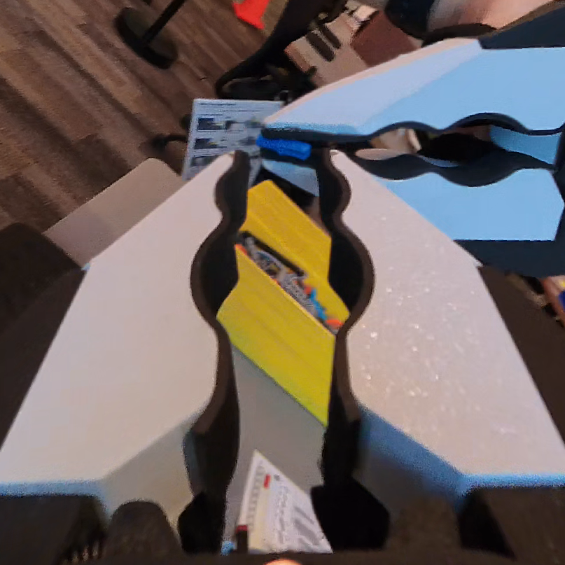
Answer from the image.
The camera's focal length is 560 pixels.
* **the printed sheet @ column 278, row 508 depth value (cm):** 56
* **greater camera distance (the surface at column 302, row 408, the surface at column 139, row 64):** surface at column 139, row 64
* **farther one between the surface at column 140, row 395 and the surface at column 507, row 258:** surface at column 507, row 258
* **camera depth of the surface at column 48, row 311 (cm):** 9
* **viewer distance to the surface at column 281, row 400 (cm):** 67
